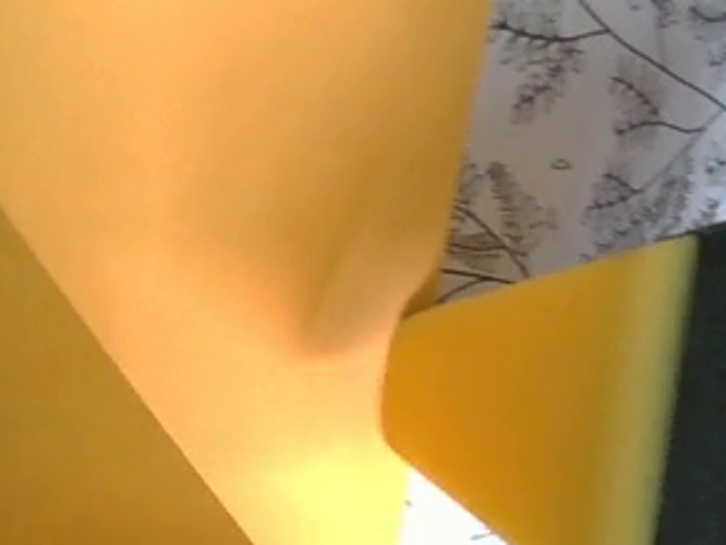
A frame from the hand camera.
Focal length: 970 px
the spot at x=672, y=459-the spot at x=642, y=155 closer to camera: The spot at x=672, y=459.
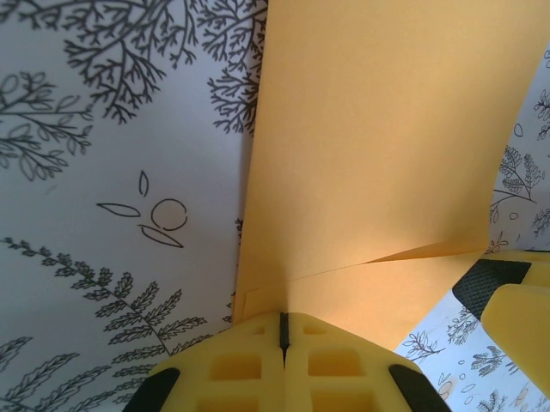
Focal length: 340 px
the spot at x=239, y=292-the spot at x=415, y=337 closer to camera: The spot at x=239, y=292.
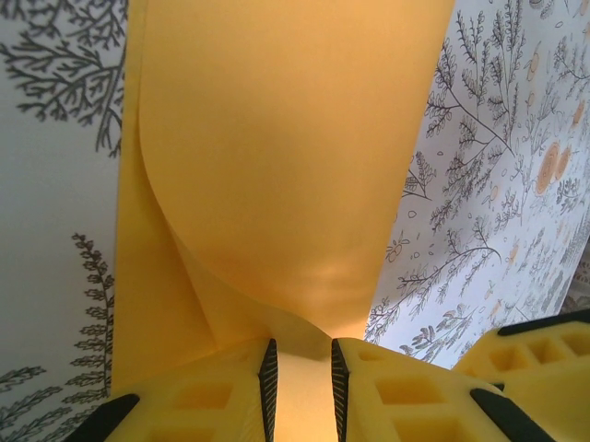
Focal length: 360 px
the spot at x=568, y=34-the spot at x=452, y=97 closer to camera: The spot at x=452, y=97.
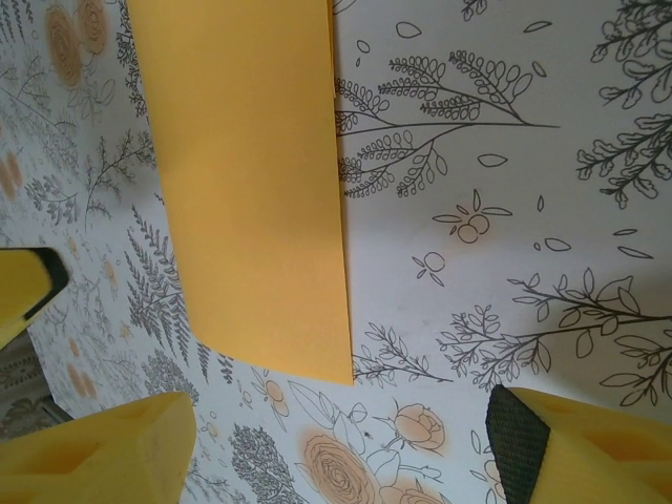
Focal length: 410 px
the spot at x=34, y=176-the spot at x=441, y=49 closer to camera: The spot at x=441, y=49.
